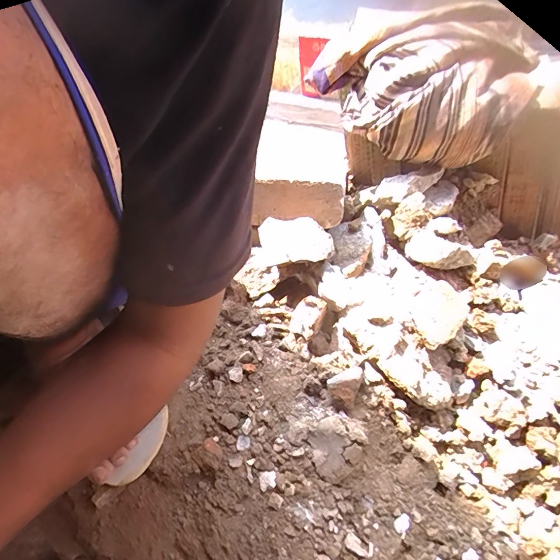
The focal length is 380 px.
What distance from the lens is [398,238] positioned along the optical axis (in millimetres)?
614

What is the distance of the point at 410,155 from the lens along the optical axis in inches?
22.43

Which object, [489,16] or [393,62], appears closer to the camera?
[489,16]

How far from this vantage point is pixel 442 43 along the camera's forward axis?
524 mm

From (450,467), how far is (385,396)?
0.384 ft

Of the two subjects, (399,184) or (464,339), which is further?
(399,184)

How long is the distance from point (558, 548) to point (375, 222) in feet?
1.588

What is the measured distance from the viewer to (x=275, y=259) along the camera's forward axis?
509mm

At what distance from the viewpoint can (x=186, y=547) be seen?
449 millimetres

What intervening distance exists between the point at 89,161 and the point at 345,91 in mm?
598

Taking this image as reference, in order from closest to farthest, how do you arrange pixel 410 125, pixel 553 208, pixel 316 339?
pixel 316 339 → pixel 410 125 → pixel 553 208

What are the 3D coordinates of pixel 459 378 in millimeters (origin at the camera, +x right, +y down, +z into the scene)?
(239, 132, 504)

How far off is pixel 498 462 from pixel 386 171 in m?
0.488

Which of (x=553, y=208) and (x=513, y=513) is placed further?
(x=553, y=208)

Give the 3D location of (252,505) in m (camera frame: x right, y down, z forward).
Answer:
(-0.032, 0.261, 0.436)

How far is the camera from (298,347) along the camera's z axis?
48.9 cm

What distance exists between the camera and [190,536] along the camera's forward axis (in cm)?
44.8

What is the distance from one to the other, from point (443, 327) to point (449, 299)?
4.6 centimetres

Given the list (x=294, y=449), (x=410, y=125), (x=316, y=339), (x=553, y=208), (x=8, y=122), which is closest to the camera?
(x=8, y=122)

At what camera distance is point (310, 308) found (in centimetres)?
47.1

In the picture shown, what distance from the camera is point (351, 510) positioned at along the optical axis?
1.384 feet

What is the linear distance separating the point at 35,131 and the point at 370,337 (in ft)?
1.289

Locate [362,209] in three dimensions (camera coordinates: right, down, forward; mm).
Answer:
(144, -122, 660)
